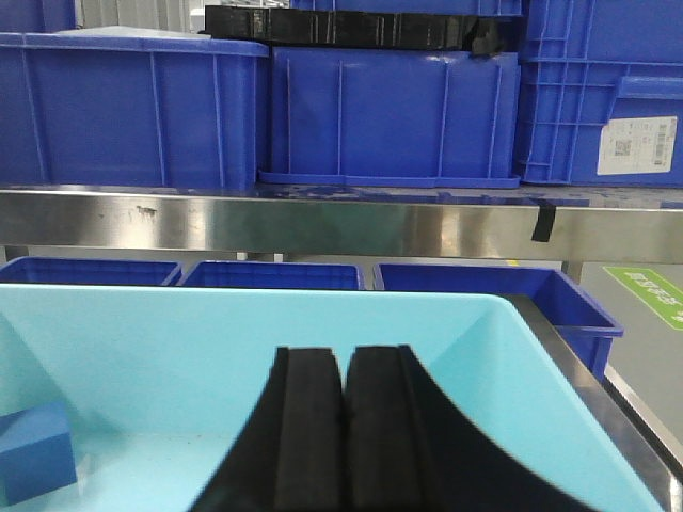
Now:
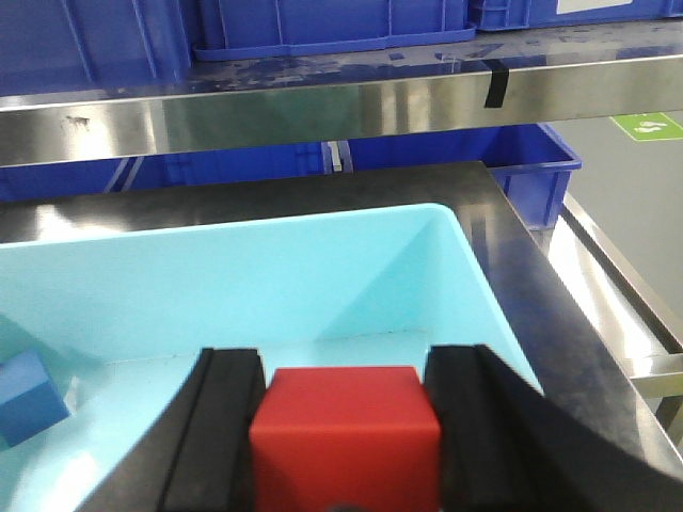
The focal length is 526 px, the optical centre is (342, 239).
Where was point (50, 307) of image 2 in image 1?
[88, 359]
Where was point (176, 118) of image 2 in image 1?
[236, 219]
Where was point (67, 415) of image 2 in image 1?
[75, 480]
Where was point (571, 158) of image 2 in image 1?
[612, 325]
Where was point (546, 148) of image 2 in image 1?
[585, 313]
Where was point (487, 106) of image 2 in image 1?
[534, 239]
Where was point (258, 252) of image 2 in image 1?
[307, 324]
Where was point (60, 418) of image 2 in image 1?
[67, 482]
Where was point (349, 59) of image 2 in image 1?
[399, 191]
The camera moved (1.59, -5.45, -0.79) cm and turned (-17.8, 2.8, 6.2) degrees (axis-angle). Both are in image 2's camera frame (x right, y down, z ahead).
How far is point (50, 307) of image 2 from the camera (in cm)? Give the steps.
In image 1: (88, 359)
Lens distortion: small
Without the rotation = (88, 359) rotated by (17.8, -2.8, -6.2) degrees = (69, 223)
Parallax in y = 223 − 307 = -84 px
Pixels from centre = 223 − 239 = -16 px
Depth = (focal length × move down − pixels from centre × move ahead) ÷ parallax = (526 × (-5.45) − (-16) × (-0.79)) ÷ (-84) = (-2866.7 − 12.64) ÷ (-84) = -2879.34 ÷ (-84) = 34.3 cm
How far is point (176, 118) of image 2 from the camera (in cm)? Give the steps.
In image 1: (236, 219)
Lens distortion: small
Without the rotation = (236, 219) rotated by (17.8, -2.8, -6.2) degrees = (191, 61)
Parallax in y = 61 − 118 = -57 px
Pixels from centre = 61 − 239 = -178 px
Depth = (focal length × move down − pixels from centre × move ahead) ÷ parallax = (526 × (-5.45) − (-178) × (-0.79)) ÷ (-57) = (-2866.7 − 140.62) ÷ (-57) = -3007.32 ÷ (-57) = 52.8 cm
